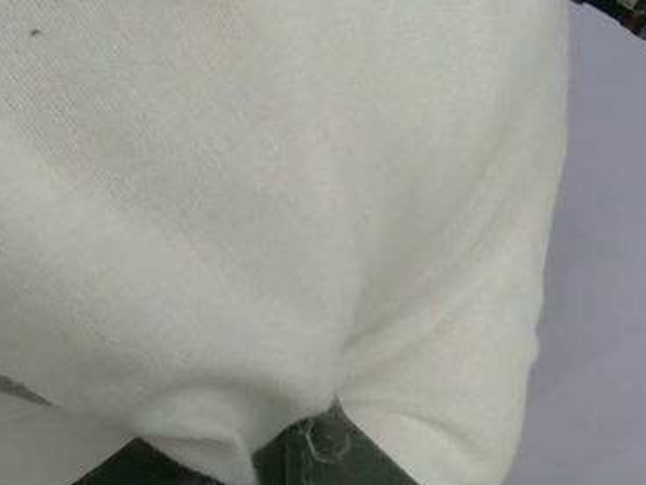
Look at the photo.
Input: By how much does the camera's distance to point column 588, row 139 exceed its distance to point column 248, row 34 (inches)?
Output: With point column 248, row 34 set to zero depth, point column 588, row 139 sits at 20.3in.
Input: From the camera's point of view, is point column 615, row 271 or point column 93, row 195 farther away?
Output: Between point column 93, row 195 and point column 615, row 271, the one lying at greater depth is point column 615, row 271.
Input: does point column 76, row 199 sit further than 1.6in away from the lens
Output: yes
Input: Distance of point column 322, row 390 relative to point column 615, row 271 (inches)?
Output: Measured in 3D, the distance from point column 615, row 271 to point column 322, row 390 is 23.8in.
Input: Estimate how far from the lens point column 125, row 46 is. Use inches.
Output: From where the picture was taken, point column 125, row 46 is about 3.9in away.
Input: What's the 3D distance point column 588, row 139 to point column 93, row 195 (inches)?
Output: Straight-line distance, point column 588, row 139 to point column 93, row 195: 22.8in.
